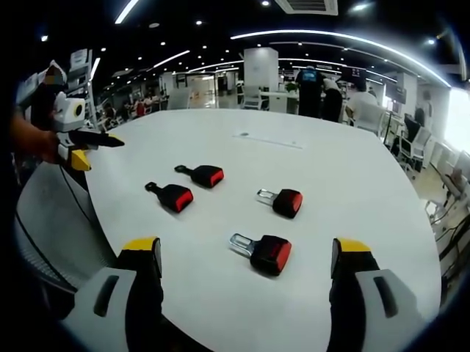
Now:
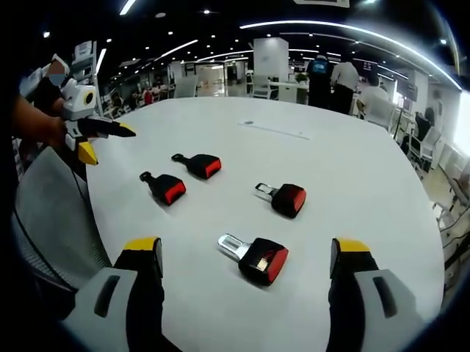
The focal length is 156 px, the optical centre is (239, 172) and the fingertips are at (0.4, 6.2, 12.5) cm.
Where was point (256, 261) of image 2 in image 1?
[265, 254]
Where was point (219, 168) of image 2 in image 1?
[222, 177]
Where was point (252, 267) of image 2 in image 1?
[263, 259]
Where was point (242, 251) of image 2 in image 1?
[252, 247]
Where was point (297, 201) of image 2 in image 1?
[295, 203]
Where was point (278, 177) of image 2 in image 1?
[276, 183]
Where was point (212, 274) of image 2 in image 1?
[226, 270]
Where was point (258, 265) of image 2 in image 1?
[267, 257]
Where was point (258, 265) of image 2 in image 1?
[268, 257]
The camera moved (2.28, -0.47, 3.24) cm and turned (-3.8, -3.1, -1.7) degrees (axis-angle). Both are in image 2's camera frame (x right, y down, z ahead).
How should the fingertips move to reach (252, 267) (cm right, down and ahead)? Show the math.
In image 1: (263, 259)
Lens distortion: large, but it has little effect on this depth
Without the rotation = (263, 259) rotated by (3.8, 3.1, 1.7) degrees = (268, 247)
Parallax in y = 247 − 267 = -20 px
Pixels from centre = 247 − 172 = 75 px
Depth = (focal length × move down − pixels from centre × move ahead) ÷ parallax = (156 × (-0.47) − 75 × 3.24) ÷ (-20) = (-73.32 − 243) ÷ (-20) = -316.32 ÷ (-20) = 15.8 cm
Right of the camera ≈ 1.4 cm
Down from the camera ≈ 11.2 cm
From the fingertips = (right, down, depth) − fingertips = (1.4, 11.2, 15.8) − (0.4, 6.2, 12.5) = (1.0, 5.0, 3.3) cm
Would closing now pinch that exact spot? no
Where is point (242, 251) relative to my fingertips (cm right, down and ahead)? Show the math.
In image 1: (252, 247)
Lens distortion: small
Without the rotation = (252, 247) rotated by (3.8, 3.1, 1.7) degrees = (258, 235)
Parallax in x = 258 − 242 = 16 px
Pixels from centre = 258 − 239 = 19 px
Depth = (focal length × move right − pixels from centre × move ahead) ÷ parallax = (156 × 2.28 − 19 × 3.24) ÷ 16 = (355.68 − 61.56) ÷ 16 = 294.12 ÷ 16 = 18.4 cm
Right of the camera ≈ 0.4 cm
Down from the camera ≈ 10.3 cm
From the fingertips = (right, down, depth) − fingertips = (0.4, 10.3, 18.4) − (0.4, 6.2, 12.5) = (0.0, 4.1, 5.9) cm
Would closing now pinch that exact spot? no
